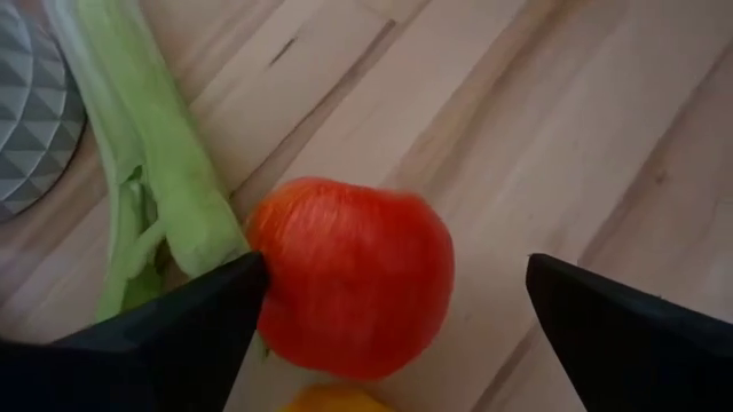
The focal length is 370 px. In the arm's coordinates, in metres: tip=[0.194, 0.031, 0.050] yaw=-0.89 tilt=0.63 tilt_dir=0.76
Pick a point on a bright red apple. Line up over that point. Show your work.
Bright red apple: at (349, 275)
Where the gripper would land: (403, 274)
Gap right in the image ≈ -0.015 m
Gap up in the image ≈ -0.001 m
Image right, in the arm's axes = (cos(yaw), sin(yaw)) = (cos(-0.89), sin(-0.89)) = (0.629, -0.777)
Image up, in the arm's axes = (-sin(yaw), cos(yaw)) = (0.777, 0.629)
Move = gap right × image right + gap up × image up = -0.015 × (0.629, -0.777) + (-0.001) × (0.777, 0.629) = (-0.010, 0.011) m
New position = tip + move = (0.194, 0.031) + (-0.010, 0.011) = (0.184, 0.042) m
Distance to move = √((-0.010)² + 0.011²) = 0.015 m
Already lined up (within 0.02 m)? 0.015 < 0.02, so yes
